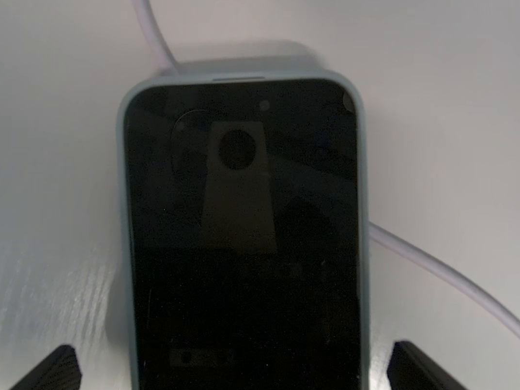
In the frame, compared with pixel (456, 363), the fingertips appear higher.
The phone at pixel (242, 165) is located 5.0 cm from the end effector's fingertips.
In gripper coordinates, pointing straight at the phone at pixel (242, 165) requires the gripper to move up.
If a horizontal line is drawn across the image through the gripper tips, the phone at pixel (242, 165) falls above it.
